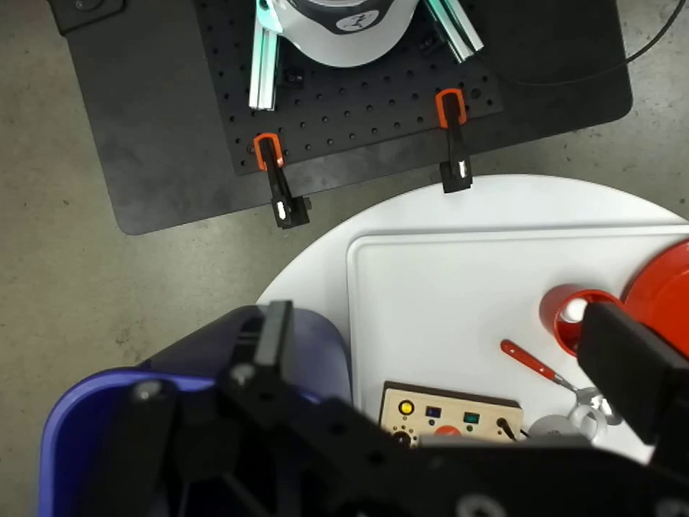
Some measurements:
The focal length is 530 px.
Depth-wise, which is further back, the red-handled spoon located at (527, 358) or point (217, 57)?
the red-handled spoon located at (527, 358)

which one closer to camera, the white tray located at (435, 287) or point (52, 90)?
the white tray located at (435, 287)

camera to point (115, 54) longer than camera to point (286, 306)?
yes

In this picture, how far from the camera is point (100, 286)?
1758mm

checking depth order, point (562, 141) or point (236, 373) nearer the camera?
point (236, 373)

